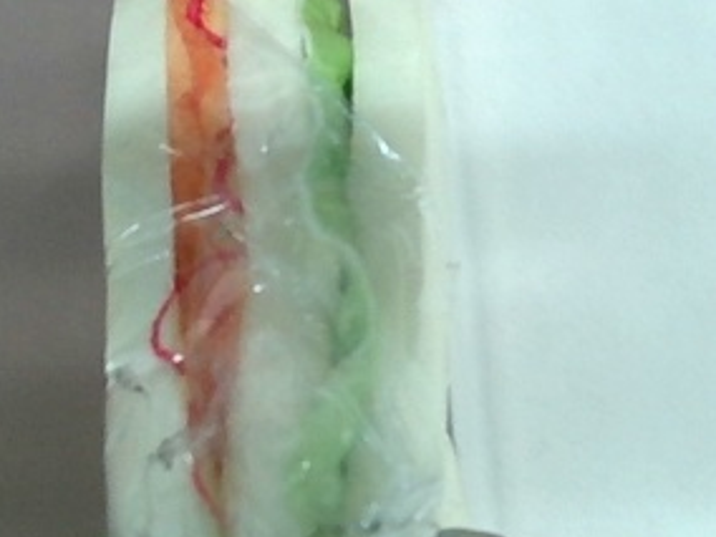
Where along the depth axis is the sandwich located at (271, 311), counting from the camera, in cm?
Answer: Approximately 11.5 cm
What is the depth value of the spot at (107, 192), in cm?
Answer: Approximately 12.2 cm
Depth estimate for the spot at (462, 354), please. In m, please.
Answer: Approximately 0.280 m
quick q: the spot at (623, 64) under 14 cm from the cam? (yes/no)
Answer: No
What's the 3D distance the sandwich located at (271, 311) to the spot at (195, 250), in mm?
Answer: Approximately 12 mm
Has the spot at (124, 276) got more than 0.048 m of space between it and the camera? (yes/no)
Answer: Yes
